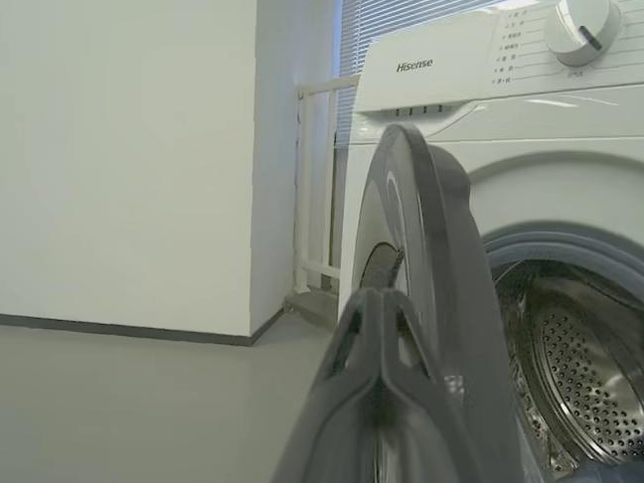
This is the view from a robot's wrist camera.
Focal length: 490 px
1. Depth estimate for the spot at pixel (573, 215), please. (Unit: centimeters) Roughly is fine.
The depth is 37cm.
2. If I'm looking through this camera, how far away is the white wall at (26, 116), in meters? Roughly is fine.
1.80m.
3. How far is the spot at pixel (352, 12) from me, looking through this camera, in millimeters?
About 2028mm from the camera.
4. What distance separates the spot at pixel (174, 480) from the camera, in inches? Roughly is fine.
I'd say 40in.
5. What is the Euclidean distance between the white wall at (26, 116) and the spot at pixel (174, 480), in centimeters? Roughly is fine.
Somewhere around 143cm.
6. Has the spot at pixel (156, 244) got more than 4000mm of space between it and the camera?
No.
